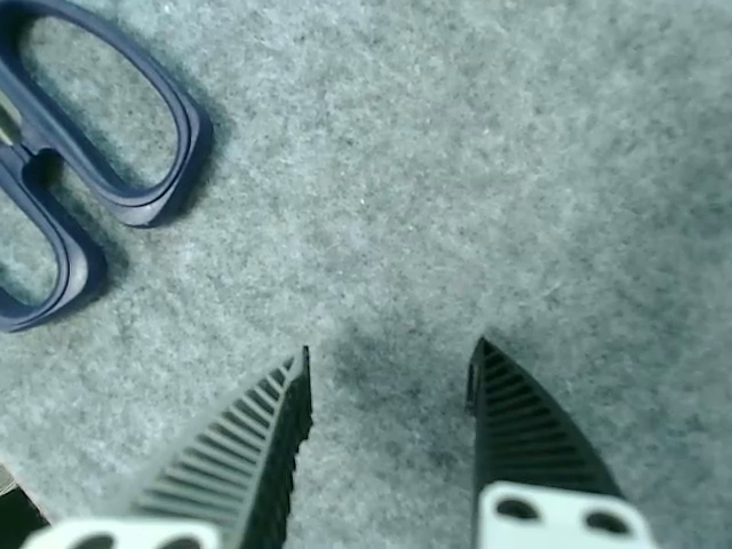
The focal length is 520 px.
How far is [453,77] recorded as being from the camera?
0.116 metres

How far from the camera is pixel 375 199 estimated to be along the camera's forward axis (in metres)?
0.120

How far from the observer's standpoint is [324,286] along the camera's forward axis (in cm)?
12.4

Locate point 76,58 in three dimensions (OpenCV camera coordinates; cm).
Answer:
(-7.1, -5.3, 12.7)

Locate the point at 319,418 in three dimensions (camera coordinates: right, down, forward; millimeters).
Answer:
(-11, 35, 127)

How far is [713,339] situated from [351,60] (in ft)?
0.334

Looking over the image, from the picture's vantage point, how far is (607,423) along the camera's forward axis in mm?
119

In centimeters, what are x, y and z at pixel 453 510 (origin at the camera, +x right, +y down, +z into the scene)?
(2.2, 5.6, 12.5)

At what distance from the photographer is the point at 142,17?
123 mm

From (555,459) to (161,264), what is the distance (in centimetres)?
9.8

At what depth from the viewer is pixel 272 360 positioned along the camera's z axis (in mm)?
127

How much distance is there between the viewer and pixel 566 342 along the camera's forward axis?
0.388ft

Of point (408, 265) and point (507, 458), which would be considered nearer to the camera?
point (507, 458)

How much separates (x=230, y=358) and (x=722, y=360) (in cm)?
11.3

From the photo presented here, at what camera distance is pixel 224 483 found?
82 mm

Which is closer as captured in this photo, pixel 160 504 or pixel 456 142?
pixel 160 504

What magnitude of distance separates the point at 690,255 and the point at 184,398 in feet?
0.404

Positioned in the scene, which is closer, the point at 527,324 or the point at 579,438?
the point at 579,438

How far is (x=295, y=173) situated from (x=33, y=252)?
0.072 metres

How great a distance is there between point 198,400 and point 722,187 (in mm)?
131

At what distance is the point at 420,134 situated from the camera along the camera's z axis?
0.387 ft
